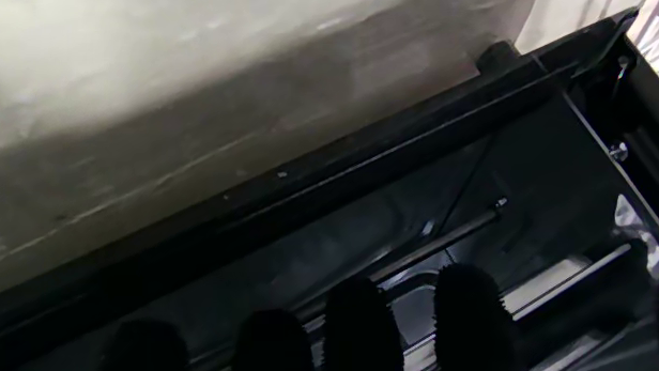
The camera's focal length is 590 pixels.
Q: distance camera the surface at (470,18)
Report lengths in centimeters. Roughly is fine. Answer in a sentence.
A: That's 18 centimetres.
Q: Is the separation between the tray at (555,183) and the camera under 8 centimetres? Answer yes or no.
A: No.
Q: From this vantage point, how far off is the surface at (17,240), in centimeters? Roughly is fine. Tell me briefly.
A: Roughly 17 centimetres.
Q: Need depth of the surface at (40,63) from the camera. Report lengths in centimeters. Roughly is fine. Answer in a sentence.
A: It's about 12 centimetres away.
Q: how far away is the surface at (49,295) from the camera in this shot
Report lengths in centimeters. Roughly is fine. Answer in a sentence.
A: That's 14 centimetres.
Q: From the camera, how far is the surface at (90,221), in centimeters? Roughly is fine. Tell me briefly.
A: 18 centimetres or so.
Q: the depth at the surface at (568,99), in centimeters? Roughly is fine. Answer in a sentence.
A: The surface at (568,99) sits about 17 centimetres away.
